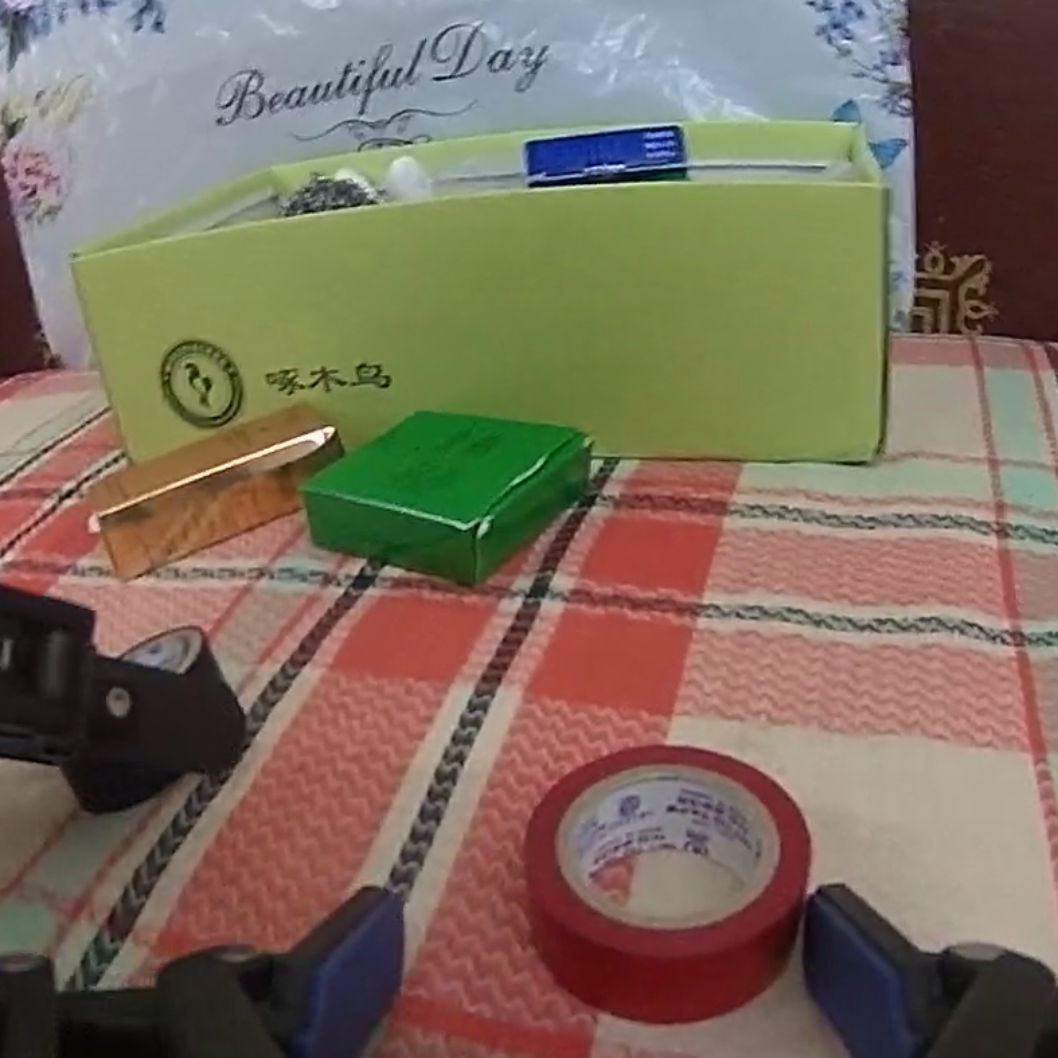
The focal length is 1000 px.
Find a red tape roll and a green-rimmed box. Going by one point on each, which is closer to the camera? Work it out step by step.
Red tape roll: pixel (637, 803), depth ~ 15.9 cm
Green-rimmed box: pixel (705, 317), depth ~ 27.5 cm
Compare the depths: 15.9 < 27.5
Answer: red tape roll
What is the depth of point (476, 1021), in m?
0.15
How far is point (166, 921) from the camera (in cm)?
16.9
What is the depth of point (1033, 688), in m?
0.21
